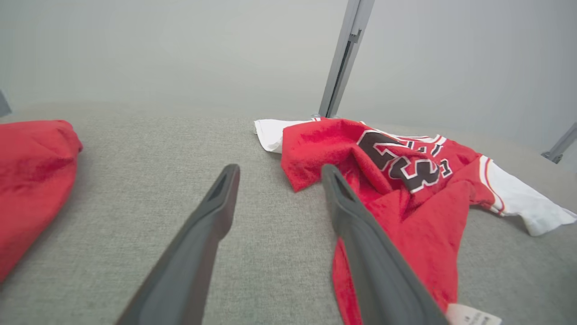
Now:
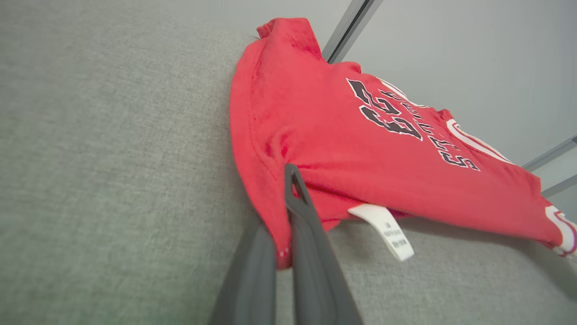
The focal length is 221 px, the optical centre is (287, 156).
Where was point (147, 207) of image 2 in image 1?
[235, 245]
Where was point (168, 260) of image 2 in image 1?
[253, 269]
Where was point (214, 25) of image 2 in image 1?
[238, 120]
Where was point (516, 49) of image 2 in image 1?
[493, 45]
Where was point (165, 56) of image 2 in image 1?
[217, 156]
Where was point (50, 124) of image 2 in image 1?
[177, 214]
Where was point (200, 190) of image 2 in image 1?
[259, 231]
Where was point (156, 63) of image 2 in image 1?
[214, 163]
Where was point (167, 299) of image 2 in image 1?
[257, 288]
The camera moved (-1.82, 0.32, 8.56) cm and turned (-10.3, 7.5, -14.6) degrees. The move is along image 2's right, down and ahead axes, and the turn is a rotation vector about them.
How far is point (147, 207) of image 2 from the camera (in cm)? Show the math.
Same point in image 1: (235, 245)
Lens distortion: small
With the camera's turn undone = (235, 245) rotated by (10.3, -7.5, 14.6) degrees = (191, 186)
Disparity in x = 191 − 147 = 44 px
Pixels from centre = 191 − 287 = -96 px
Depth = (focal length × move right − pixels from centre × move ahead) / disparity = (221 × (-1.82) − (-96) × 8.56) / 44 = (-402.22 − (-821.76)) / 44 = 419.54 / 44 = 9.5 cm
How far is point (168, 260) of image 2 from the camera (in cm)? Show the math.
Same point in image 1: (253, 269)
Lens distortion: small
With the camera's turn undone = (253, 269) rotated by (10.3, -7.5, 14.6) degrees = (204, 211)
Disparity in y = 211 − 260 = -49 px
Pixels from centre = 211 − 156 = 55 px
Depth = (focal length × move down − pixels from centre × move ahead) / disparity = (221 × 0.32 − 55 × 8.56) / (-49) = (70.72 − 470.8) / (-49) = -400.08 / (-49) = 8.2 cm
